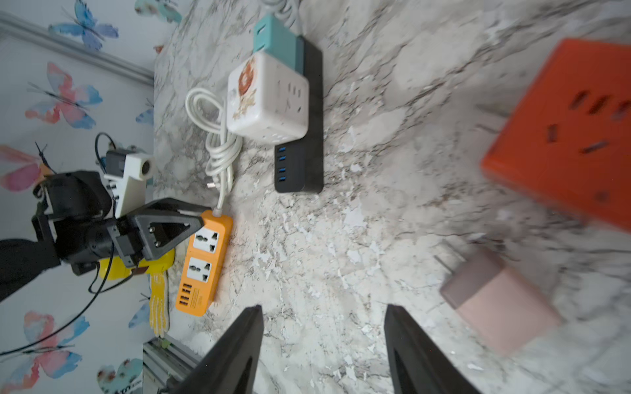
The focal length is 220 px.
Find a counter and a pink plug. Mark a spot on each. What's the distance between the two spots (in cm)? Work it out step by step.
Counter: at (341, 238), depth ≈ 23.2 cm
Pink plug: at (495, 300), depth ≈ 13.2 cm
Difference in the image plane ≈ 8.3 cm
Depth difference = 23.2 - 13.2 = 10.0 cm
Total distance = sqrt(difference in the image plane^2 + depth difference^2) = sqrt(8.3^2 + 10.0^2) = 13.0 cm
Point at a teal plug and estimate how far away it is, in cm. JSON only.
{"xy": [276, 37], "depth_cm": 20.2}
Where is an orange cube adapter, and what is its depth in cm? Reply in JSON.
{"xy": [563, 136], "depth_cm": 9.5}
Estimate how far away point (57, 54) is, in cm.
55.4
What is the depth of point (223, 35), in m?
0.409
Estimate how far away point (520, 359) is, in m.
0.146
